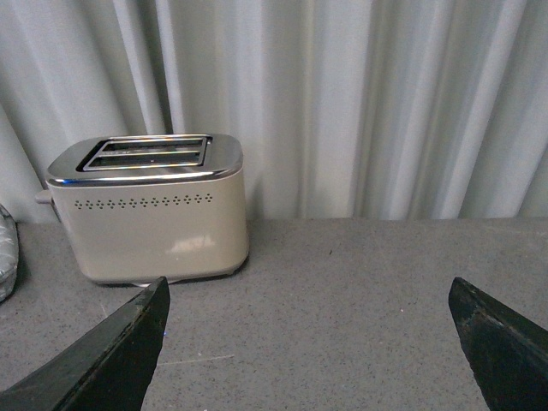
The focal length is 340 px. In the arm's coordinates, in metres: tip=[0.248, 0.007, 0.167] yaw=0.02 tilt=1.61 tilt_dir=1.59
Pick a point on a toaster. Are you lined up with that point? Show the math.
Toaster: pixel (149, 207)
Where the gripper would land, going straight down: below the picture
Error right in the picture ≈ -0.169 m
Error up in the picture ≈ 0.303 m
Picture right, in the arm's axes = (cos(yaw), sin(yaw)) = (cos(0.02), sin(0.02)) = (1.000, 0.020)
Picture up, in the arm's axes = (-sin(yaw), cos(yaw)) = (-0.020, 1.000)
Move = error right * picture right + error up * picture up = -0.169 * (1.000, 0.020) + 0.303 * (-0.020, 1.000) = (-0.175, 0.300) m
Goal = tip + move = (0.248, 0.007) + (-0.175, 0.300) = (0.073, 0.307) m
Distance to move = sqrt((-0.175)^2 + 0.300^2) = 0.347 m
Lined up (within 0.02 m)? 0.347 >= 0.02, so no
